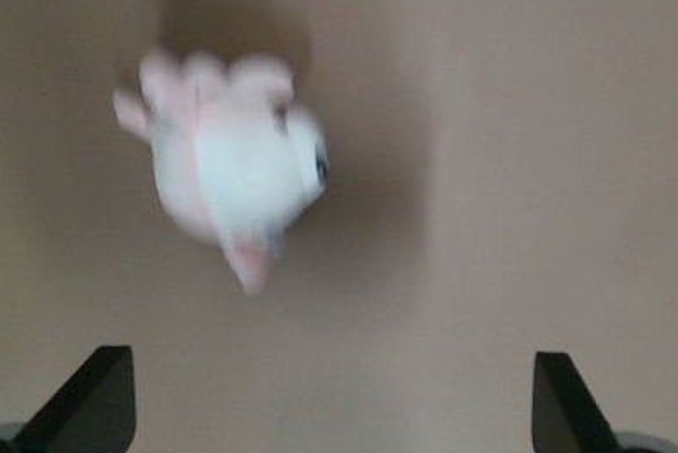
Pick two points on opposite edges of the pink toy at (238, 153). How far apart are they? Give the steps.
True span ~ 11.5 cm
Edge pixels: (160, 195), (312, 116)
Span in the image = sqrt((312 - 160)**2 + (195 - 116)**2) = 171 px
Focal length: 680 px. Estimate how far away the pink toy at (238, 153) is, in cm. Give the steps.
Depth = focal length * true span / span in the image = 680 * 11.5 / 171 = 45.7 cm
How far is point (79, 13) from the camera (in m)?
0.536
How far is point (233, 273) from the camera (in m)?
0.662
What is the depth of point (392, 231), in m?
0.641
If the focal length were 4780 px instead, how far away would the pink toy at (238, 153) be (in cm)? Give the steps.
Depth = focal length * true span / span in the image = 4780 * 11.5 / 171 = 321.5 cm
